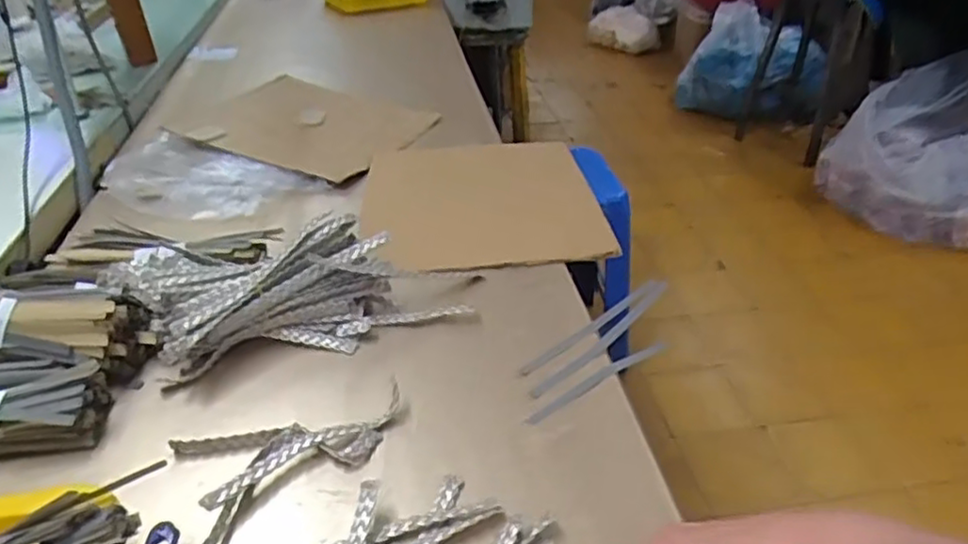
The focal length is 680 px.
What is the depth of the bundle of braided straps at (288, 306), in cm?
60.1
